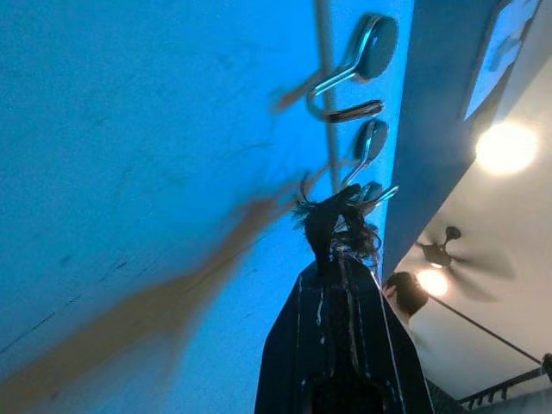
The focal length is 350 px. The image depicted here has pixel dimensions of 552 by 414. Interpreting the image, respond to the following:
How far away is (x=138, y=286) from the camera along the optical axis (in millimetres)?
86

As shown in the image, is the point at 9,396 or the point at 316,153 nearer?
the point at 9,396

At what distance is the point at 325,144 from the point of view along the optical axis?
0.115m

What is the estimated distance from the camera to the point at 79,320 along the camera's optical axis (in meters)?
0.078

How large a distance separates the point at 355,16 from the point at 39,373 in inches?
4.57

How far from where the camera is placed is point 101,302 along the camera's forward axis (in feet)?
0.262

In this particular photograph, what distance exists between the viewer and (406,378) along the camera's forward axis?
6.6 centimetres

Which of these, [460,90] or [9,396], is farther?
[460,90]

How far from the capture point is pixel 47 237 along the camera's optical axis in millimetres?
63

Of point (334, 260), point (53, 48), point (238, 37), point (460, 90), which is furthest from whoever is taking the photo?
point (460, 90)

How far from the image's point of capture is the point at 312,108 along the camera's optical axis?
10.0 centimetres

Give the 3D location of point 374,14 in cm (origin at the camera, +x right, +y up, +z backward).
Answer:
(2.7, 5.5, -9.9)

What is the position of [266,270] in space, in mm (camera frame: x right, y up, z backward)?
(-6, -24, -131)

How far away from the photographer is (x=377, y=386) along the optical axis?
0.063m

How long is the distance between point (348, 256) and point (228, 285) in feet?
0.143

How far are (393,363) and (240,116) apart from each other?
62 mm
